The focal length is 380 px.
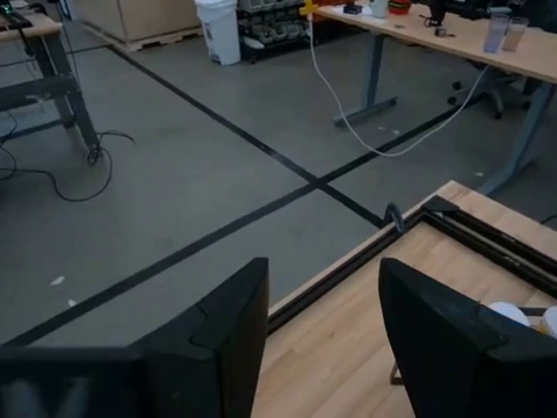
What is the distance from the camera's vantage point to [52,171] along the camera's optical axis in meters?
2.468

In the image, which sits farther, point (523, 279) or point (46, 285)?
point (46, 285)

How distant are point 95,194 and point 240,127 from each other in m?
1.192

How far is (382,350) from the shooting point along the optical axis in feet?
1.887

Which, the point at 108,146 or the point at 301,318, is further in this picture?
the point at 108,146

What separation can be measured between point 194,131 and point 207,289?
154.4 centimetres

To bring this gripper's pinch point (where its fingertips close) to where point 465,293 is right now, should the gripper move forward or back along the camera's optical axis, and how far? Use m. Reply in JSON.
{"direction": "forward", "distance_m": 0.549}

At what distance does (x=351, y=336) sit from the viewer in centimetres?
59.7

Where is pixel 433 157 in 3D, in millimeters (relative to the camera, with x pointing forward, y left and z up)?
(2629, -1104, 368)

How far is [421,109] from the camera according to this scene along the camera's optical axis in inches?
127.36

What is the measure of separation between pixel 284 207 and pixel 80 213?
3.779ft

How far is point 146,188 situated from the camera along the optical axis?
2.335 meters

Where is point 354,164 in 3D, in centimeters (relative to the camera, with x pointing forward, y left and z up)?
(256.3, -52.2, 30.6)

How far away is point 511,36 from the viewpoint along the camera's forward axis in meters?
1.997

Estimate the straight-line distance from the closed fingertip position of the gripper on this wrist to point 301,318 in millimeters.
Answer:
541

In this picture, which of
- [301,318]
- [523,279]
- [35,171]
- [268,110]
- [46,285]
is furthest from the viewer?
[268,110]

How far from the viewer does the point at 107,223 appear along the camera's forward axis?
6.836ft

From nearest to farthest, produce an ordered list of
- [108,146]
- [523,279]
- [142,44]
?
[523,279]
[108,146]
[142,44]

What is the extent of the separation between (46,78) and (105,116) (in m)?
0.866

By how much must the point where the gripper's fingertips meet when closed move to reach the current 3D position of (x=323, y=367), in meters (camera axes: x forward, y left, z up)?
(0.448, -0.052, -0.217)

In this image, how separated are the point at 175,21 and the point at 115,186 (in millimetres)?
2971

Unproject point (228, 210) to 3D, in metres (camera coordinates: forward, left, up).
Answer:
(2.177, 0.288, -0.011)

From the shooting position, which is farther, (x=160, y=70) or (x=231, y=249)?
(x=160, y=70)

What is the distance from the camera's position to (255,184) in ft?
7.794

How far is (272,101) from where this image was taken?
335.3 centimetres

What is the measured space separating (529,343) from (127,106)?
11.727ft

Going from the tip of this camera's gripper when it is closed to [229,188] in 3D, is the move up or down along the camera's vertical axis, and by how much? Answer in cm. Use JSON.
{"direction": "up", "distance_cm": 14.5}
